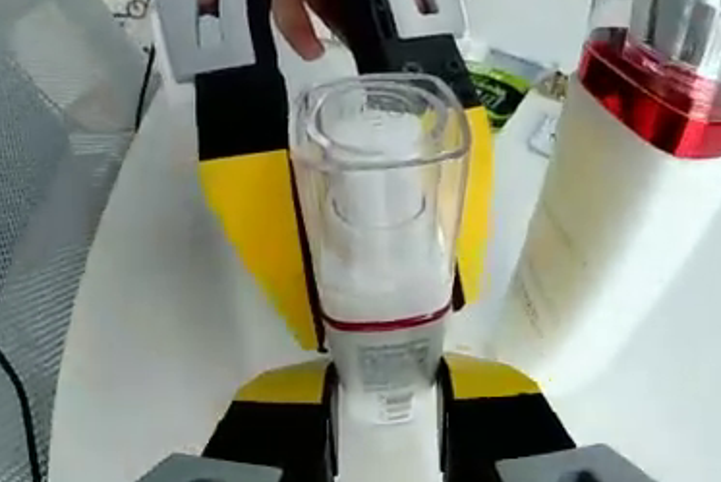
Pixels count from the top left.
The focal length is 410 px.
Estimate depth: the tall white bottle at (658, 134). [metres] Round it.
The camera sees the tall white bottle at (658, 134) at a depth of 0.06 metres.
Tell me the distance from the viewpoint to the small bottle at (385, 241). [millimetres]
The camera is separated from the small bottle at (385, 241) by 69 millimetres.
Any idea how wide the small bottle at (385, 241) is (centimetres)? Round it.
A grasp on the small bottle at (385, 241) requires a jaw opening of about 3 centimetres.
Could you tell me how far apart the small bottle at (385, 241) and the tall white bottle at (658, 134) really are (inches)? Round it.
The tall white bottle at (658, 134) lies at a distance from the small bottle at (385, 241) of about 2 inches.
